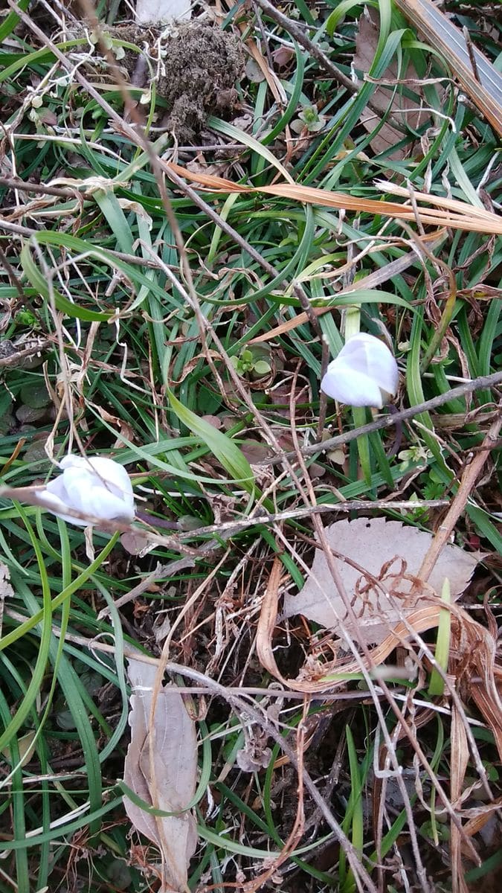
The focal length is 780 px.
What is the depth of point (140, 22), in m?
0.330
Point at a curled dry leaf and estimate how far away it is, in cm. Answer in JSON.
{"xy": [375, 577], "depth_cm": 28.9}
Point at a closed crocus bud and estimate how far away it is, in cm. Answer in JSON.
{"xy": [90, 490], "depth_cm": 25.0}
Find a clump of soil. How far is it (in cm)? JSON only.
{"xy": [190, 73], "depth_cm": 31.0}
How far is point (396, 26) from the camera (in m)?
0.312
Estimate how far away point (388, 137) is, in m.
0.321
